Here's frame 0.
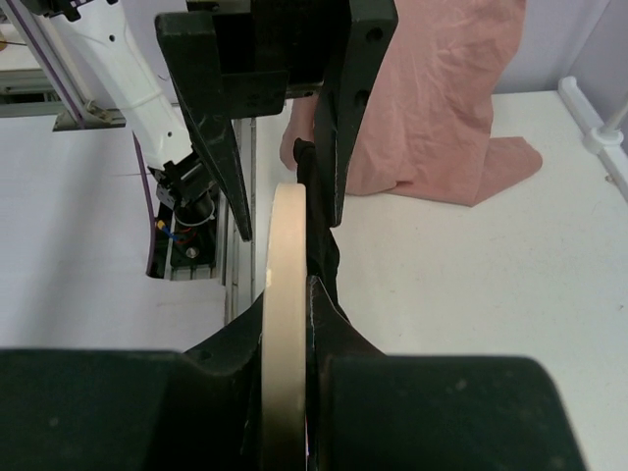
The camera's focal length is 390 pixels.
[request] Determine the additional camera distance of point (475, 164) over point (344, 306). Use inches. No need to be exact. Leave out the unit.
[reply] 4
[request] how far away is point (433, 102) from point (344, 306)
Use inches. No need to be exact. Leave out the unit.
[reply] 14
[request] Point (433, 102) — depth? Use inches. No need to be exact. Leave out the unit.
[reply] 25
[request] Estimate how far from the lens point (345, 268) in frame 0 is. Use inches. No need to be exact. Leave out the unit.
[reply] 23
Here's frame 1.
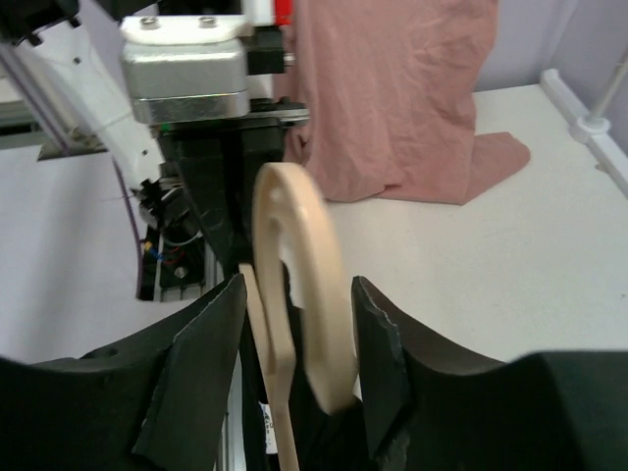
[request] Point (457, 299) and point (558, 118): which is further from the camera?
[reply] point (558, 118)
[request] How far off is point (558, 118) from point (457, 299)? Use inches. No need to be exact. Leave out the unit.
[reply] 19
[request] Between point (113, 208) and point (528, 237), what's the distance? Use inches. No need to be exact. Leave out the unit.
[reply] 28
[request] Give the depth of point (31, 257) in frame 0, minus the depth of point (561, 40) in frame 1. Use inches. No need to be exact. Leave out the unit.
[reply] -7
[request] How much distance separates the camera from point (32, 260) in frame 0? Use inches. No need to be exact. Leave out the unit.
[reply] 24
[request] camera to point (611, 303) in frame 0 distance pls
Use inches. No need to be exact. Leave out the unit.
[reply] 22
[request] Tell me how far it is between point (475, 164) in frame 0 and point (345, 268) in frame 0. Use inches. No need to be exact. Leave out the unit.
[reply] 11
